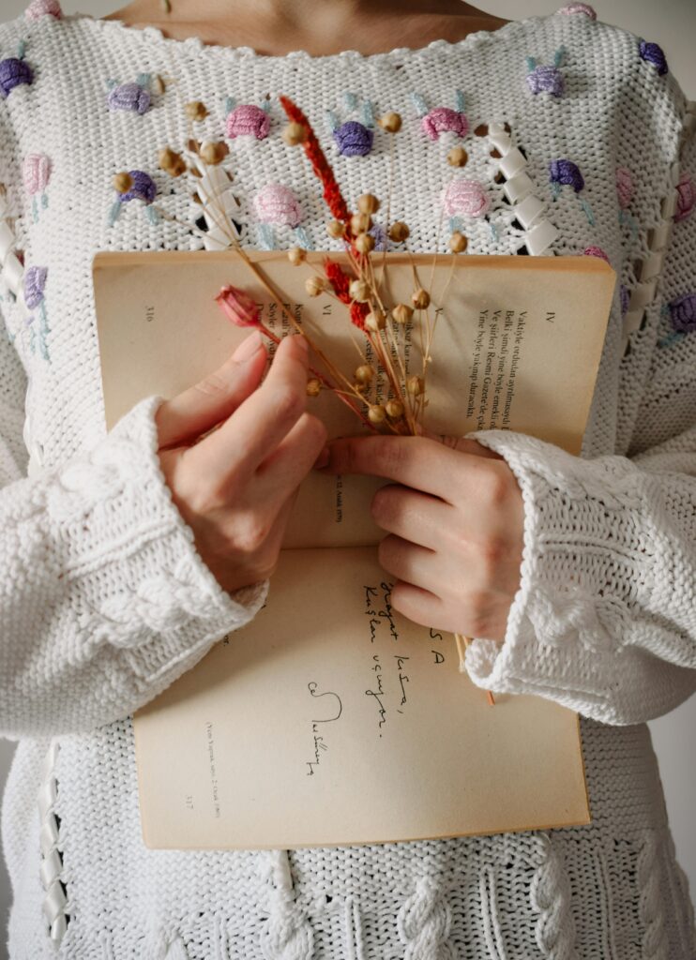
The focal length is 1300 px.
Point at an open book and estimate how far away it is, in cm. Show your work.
Pixel: (329, 615)
Edge pixels: (334, 841), (386, 255)
Size in the image = √((386 − 334)² + (841 − 255)²) = 588 px
Real size ≈ 23.5 cm
Distance = focal length × real size ÷ size in the image = 1300 × 23.5 ÷ 588 = 52.0 cm
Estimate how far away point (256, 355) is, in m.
0.488
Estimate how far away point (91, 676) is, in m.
0.505
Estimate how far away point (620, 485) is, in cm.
51.9
